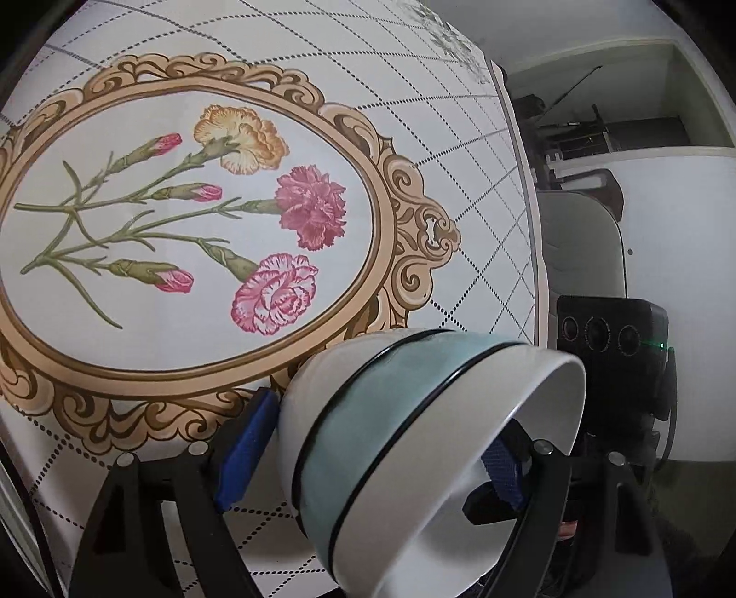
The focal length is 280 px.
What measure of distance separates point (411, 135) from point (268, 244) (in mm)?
148

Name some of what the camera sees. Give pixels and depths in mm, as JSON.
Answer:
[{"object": "grey chair", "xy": [580, 239], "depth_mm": 465}, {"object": "white outer bowl", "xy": [313, 396], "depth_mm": 97}, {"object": "pale teal bowl", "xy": [382, 414], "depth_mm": 71}, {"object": "table", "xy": [437, 138], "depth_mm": 210}]

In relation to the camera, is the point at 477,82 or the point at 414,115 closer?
the point at 414,115

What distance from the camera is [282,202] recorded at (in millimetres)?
132

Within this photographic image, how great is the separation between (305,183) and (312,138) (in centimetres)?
3.1

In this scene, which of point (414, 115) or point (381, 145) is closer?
point (381, 145)

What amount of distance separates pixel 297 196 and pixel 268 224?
0.076ft

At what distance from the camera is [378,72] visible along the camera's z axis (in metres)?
0.168

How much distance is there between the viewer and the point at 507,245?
286 mm

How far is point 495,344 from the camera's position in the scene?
8.3cm

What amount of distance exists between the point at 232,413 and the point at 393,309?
11.3 centimetres

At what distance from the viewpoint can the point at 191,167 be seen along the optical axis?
0.331 feet

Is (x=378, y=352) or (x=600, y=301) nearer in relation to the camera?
(x=378, y=352)

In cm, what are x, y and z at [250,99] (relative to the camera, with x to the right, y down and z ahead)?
(-6.6, -11.9, 11.4)

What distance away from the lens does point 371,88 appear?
16.4 centimetres

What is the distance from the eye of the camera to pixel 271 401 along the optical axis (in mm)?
109

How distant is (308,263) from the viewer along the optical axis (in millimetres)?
143

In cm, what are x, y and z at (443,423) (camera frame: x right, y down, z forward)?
(1.8, 2.6, 6.2)
